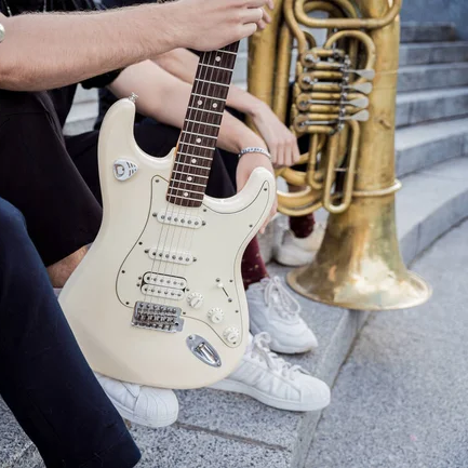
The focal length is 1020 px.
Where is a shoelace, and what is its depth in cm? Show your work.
Location: (272, 357)
Edges: (252, 338), (294, 376)
Span in the image = √((294 - 252)² + (376 - 338)²) = 57 px
Actual span ≈ 10.7 cm
Depth = focal length · actual span / span in the image = 1020 · 10.7 / 57 = 191.5 cm
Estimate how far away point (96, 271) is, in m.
1.666
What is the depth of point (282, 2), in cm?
213.1
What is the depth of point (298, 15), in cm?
212.4
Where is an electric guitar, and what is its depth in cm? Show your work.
Location: (166, 250)
Edges: (147, 383), (202, 55)
Span in the image = √((202 - 147)² + (383 - 55)²) = 333 px
Actual span ≈ 54.5 cm
Depth = focal length · actual span / span in the image = 1020 · 54.5 / 333 = 166.9 cm
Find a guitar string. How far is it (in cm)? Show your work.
Location: (192, 172)
Edges: (162, 299), (212, 53)
Span in the image = √((212 - 162)² + (299 - 53)²) = 251 px
Actual span ≈ 41.4 cm
Depth = focal length · actual span / span in the image = 1020 · 41.4 / 251 = 168.2 cm
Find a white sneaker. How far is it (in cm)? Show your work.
Location: (275, 380)
Edges: (238, 366), (330, 401)
Span in the image = √((330 - 238)² + (401 - 366)²) = 98 px
Actual span ≈ 18.0 cm
Depth = focal length · actual span / span in the image = 1020 · 18.0 / 98 = 187.3 cm
